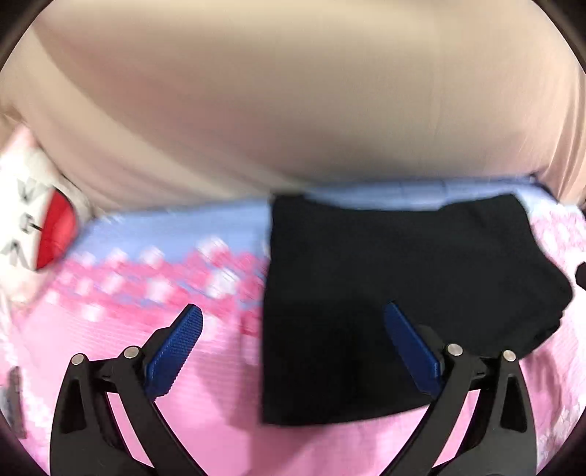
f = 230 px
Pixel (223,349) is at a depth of 0.172 meters.
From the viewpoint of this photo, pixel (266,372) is 0.151 meters away.
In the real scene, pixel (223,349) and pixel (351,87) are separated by 0.241 meters, point to point.
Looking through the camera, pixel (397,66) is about 0.121 meters away.
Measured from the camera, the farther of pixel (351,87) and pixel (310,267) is pixel (310,267).
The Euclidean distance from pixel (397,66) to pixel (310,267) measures 0.192 meters.
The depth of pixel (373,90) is 0.144 meters.
